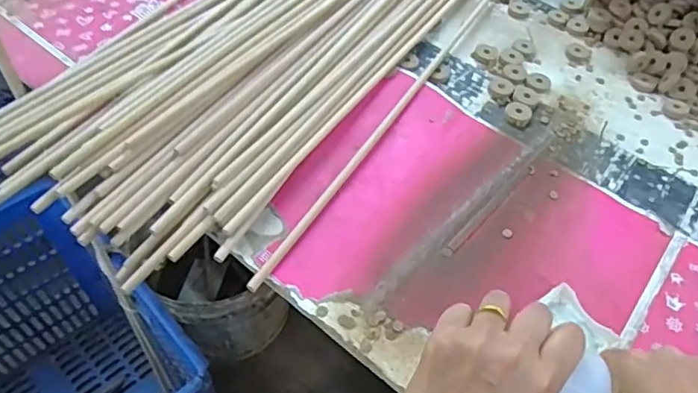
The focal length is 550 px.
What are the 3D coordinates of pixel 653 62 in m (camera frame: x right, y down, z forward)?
(0.444, -0.196, 0.775)

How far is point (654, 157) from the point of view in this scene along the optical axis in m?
0.684

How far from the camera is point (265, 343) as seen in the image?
115.2 cm

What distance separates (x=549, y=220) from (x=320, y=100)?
30.4 centimetres

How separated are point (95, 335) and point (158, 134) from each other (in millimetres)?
733

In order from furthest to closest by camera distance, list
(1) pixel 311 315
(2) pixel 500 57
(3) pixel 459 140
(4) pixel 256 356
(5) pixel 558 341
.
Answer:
(4) pixel 256 356 → (2) pixel 500 57 → (3) pixel 459 140 → (1) pixel 311 315 → (5) pixel 558 341

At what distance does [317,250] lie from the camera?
0.575 meters

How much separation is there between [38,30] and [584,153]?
2.372ft

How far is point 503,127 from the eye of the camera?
704mm

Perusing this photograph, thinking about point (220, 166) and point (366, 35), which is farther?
point (366, 35)

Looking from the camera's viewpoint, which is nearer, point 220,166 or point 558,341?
point 558,341

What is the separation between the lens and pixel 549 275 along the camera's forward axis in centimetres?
56.5

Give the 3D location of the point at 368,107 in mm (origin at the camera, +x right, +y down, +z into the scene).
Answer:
(24, -111, 692)

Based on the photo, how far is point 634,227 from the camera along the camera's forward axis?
61.1 centimetres

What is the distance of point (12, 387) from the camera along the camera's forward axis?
110.1cm

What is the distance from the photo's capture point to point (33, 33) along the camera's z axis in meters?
0.747

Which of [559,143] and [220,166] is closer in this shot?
[220,166]

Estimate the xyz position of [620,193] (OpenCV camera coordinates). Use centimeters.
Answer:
(32.4, -0.3, 64.0)

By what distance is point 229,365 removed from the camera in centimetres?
112.4

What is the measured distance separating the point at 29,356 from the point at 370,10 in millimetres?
926

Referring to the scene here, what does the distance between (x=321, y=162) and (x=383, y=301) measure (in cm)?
17.9

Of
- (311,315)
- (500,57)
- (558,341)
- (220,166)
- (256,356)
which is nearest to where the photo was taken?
(558,341)

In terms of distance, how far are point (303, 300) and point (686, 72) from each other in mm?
646
